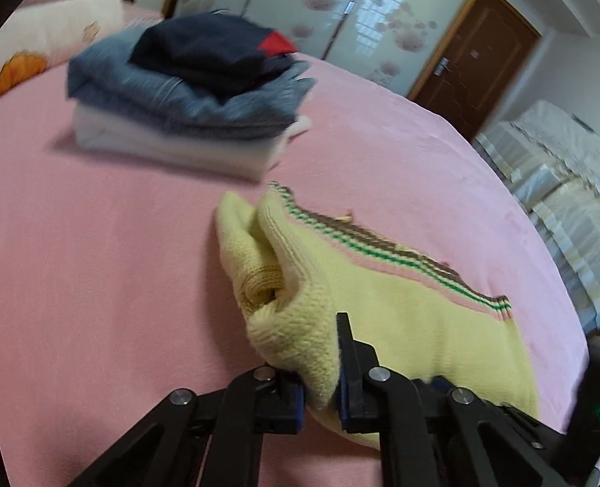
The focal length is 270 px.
What distance separates pixel (118, 368) from the sweater at (388, 307)?
I get 19.2 cm.

